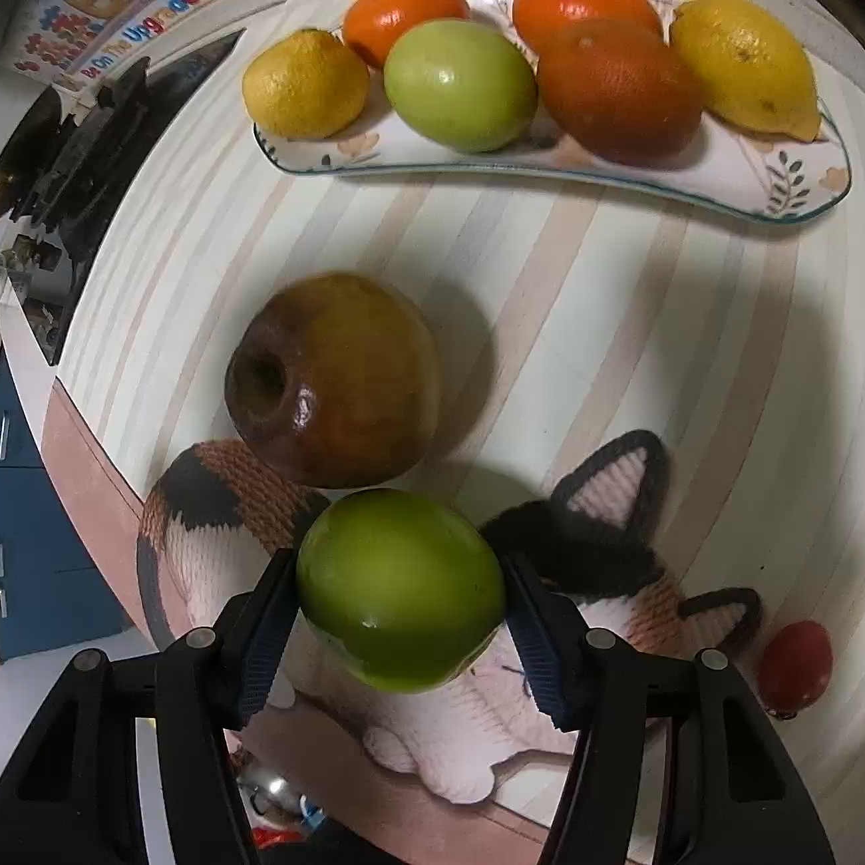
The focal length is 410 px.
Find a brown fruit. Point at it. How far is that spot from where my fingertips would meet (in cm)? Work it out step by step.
Where the fingertips would meet: at (402, 566), depth ~ 12.9 cm
Brown fruit: at (333, 373), depth ~ 9.3 cm
Ahead = object depth - fingertip depth = 9.3 - 12.9 = -3.6 cm
Right of the fingertips ~ -1.6 cm
Down from the fingertips ~ -5.5 cm
Distance = sqrt(ahead**2 + right**2 + down**2) = sqrt((-3.6)**2 + (-1.6)**2 + (-5.5)**2) = 6.8 cm
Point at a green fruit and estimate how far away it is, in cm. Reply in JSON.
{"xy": [400, 583], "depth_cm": 9.1}
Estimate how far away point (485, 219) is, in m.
0.134
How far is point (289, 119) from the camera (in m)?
0.125
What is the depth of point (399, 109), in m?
0.101
